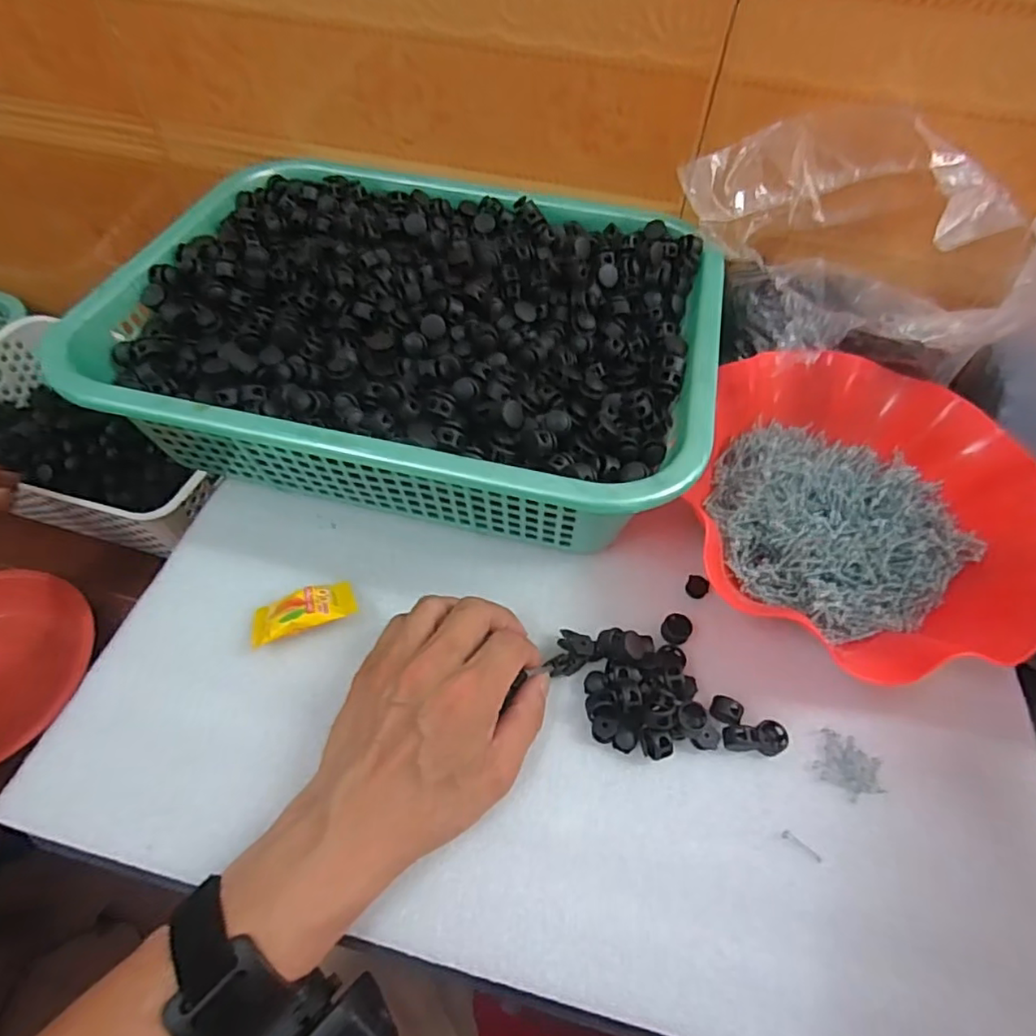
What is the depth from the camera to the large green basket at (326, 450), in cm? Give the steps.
Edges: (55, 322), (708, 464)
True size across the line of sight ≈ 45.9 cm
Size in the image = √((708 - 55)² + (464 - 322)²) = 668 px
Focal length ≈ 600 px
Distance = focal length · true size / size in the image = 600 · 45.9 / 668 = 41.2 cm
